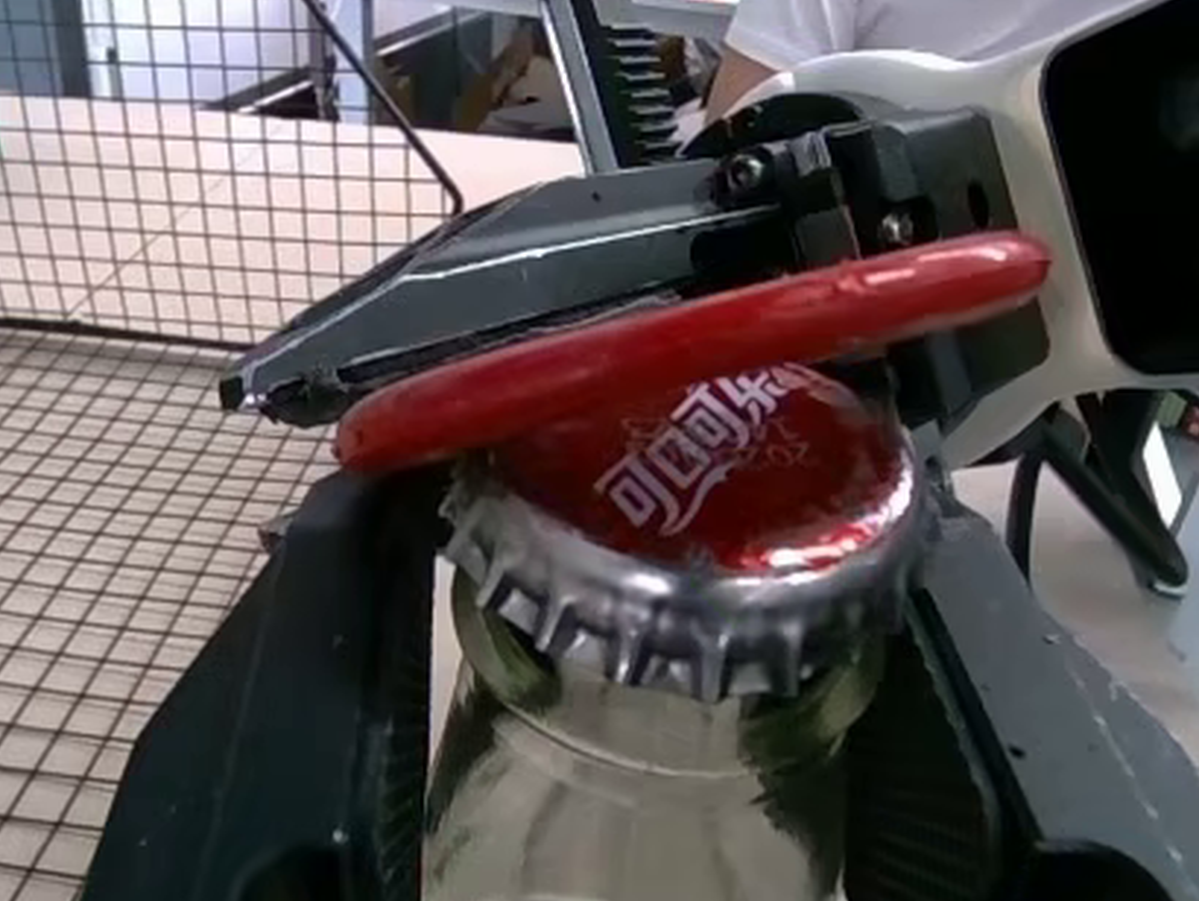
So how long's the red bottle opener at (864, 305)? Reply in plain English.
Estimated 5 cm.

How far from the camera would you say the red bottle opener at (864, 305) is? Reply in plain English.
It's roughly 7 cm from the lens.

